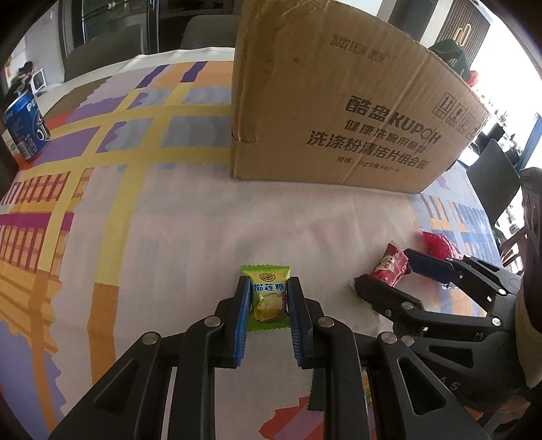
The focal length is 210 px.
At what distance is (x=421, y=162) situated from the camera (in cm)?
15.5

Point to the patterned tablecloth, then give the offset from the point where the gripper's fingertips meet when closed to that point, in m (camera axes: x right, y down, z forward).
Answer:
[169,220], offset (-0.074, -0.042, 0.014)

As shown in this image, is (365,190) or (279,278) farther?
(365,190)

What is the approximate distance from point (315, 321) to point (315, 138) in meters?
0.116

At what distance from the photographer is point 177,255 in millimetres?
134

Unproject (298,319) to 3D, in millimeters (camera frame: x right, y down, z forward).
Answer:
(12, 37, 80)

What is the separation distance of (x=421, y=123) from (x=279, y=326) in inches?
7.00

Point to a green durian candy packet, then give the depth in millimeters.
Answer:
(270, 298), 110 millimeters

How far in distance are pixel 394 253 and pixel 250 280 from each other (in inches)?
4.68

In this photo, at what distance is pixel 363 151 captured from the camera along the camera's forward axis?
0.476 feet

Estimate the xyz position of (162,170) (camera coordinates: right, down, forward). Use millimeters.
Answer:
(-96, -54, 165)

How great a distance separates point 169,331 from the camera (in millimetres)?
110

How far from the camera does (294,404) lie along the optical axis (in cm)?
9.9

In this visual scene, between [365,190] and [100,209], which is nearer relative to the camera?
[100,209]

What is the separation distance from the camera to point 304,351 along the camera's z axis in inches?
2.55

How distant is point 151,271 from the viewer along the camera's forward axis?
12.5cm

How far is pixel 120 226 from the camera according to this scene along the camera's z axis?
0.443 feet

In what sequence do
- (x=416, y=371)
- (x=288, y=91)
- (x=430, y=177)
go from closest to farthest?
(x=416, y=371) < (x=288, y=91) < (x=430, y=177)

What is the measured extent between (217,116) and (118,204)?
0.490 feet
